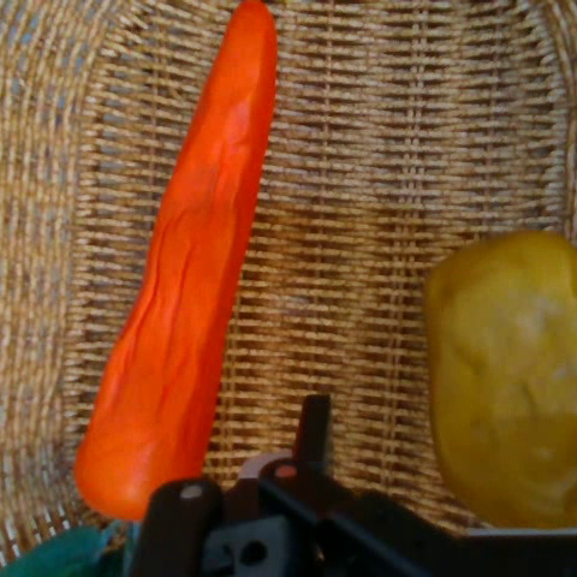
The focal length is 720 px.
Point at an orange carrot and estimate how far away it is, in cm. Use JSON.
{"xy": [200, 278], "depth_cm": 23.1}
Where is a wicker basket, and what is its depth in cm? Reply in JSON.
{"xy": [392, 182], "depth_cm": 25.4}
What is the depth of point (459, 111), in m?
0.250
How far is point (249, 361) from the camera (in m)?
0.256
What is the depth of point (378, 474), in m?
0.250
